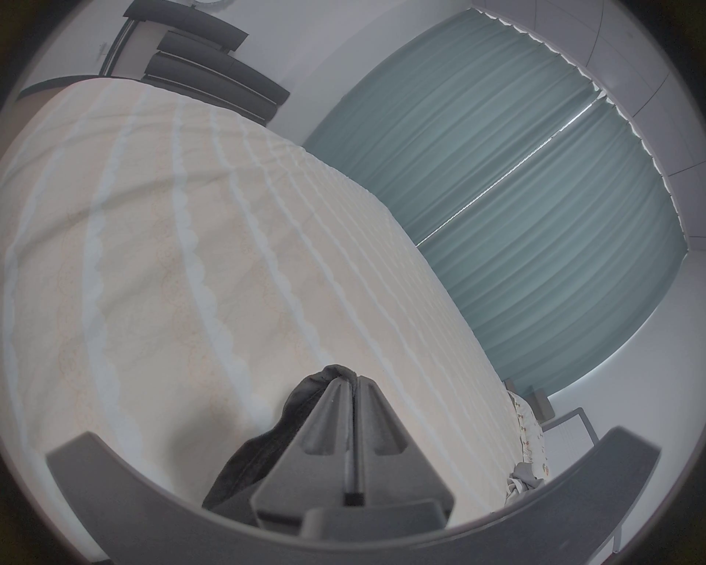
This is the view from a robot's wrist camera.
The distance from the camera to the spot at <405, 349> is 281 mm.
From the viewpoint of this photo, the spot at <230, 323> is 120 mm away.
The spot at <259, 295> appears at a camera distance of 153 mm.
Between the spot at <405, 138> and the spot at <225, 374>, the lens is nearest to the spot at <225, 374>.
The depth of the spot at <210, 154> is 196 mm.
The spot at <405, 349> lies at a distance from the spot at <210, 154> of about 404 mm.
